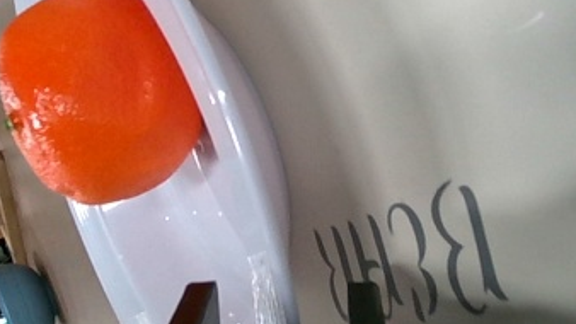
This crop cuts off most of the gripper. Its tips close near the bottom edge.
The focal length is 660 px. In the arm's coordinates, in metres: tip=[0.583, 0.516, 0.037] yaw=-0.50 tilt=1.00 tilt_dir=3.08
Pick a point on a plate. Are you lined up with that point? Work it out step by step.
Plate: at (212, 222)
Where the gripper would land if lowered vertically: (281, 316)
Gap right in the picture ≈ -0.092 m
Gap up in the picture ≈ -0.043 m, after correcting for the viewing angle (in raw pixels, the point is above the landing spot)
Picture right, in the arm's axes = (cos(yaw), sin(yaw)) = (cos(-0.50), sin(-0.50)) = (0.878, -0.479)
Picture up, in the arm's axes = (-sin(yaw), cos(yaw)) = (0.479, 0.878)
Move = gap right × picture right + gap up × picture up = -0.092 × (0.878, -0.479) + (-0.043) × (0.479, 0.878) = (-0.101, 0.006) m
New position = tip + move = (0.583, 0.516) + (-0.101, 0.006) = (0.482, 0.522) m
Distance to move = √((-0.101)² + 0.006²) = 0.101 m
Lined up (within 0.02 m)? 0.101 ≥ 0.02, so no
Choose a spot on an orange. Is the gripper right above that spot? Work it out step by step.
Orange: at (103, 111)
Where the gripper would land if lowered vertically: (281, 316)
Gap right in the picture ≈ -0.081 m
Gap up in the picture ≈ 0.025 m
Picture right, in the arm's axes = (cos(yaw), sin(yaw)) = (cos(-0.50), sin(-0.50)) = (0.878, -0.479)
Picture up, in the arm's axes = (-sin(yaw), cos(yaw)) = (0.479, 0.878)
Move = gap right × picture right + gap up × picture up = -0.081 × (0.878, -0.479) + 0.025 × (0.479, 0.878) = (-0.059, 0.061) m
New position = tip + move = (0.583, 0.516) + (-0.059, 0.061) = (0.524, 0.577) m
Distance to move = √((-0.059)² + 0.061²) = 0.085 m
Lined up (within 0.02 m)? 0.085 ≥ 0.02, so no
